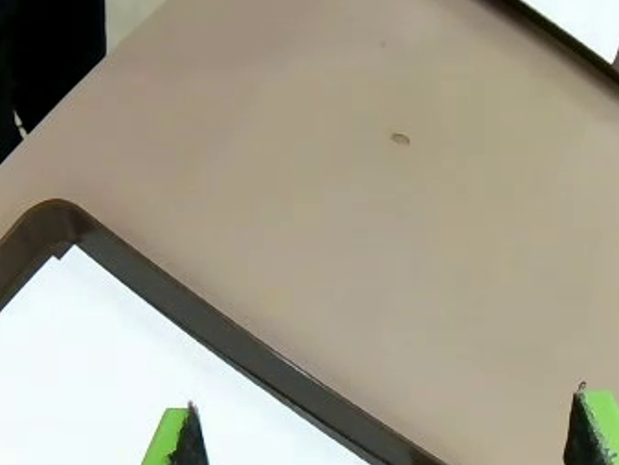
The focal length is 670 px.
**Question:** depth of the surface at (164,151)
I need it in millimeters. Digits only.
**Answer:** 510

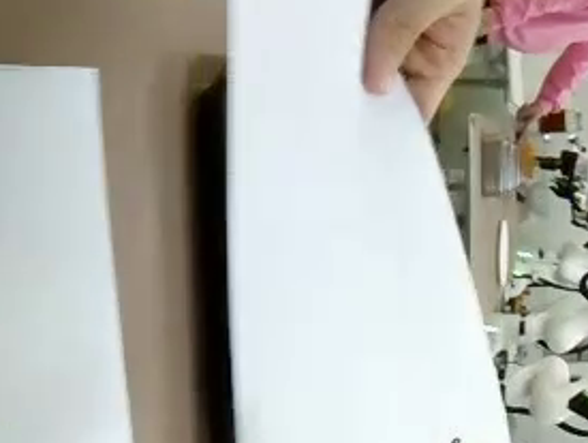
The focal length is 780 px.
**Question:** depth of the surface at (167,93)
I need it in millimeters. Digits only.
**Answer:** 504

